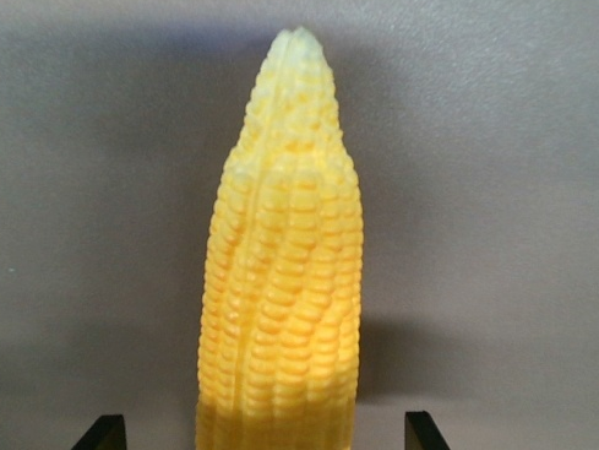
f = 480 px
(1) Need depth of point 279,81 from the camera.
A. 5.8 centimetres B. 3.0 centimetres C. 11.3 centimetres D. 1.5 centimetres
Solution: C. 11.3 centimetres
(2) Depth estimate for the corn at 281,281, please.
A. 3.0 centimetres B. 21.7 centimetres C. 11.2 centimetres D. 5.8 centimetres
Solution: C. 11.2 centimetres
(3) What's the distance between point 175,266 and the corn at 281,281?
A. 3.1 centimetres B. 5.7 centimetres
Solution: B. 5.7 centimetres
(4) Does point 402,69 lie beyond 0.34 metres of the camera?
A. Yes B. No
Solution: B. No
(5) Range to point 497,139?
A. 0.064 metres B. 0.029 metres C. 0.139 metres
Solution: C. 0.139 metres
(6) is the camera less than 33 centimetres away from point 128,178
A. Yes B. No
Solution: A. Yes
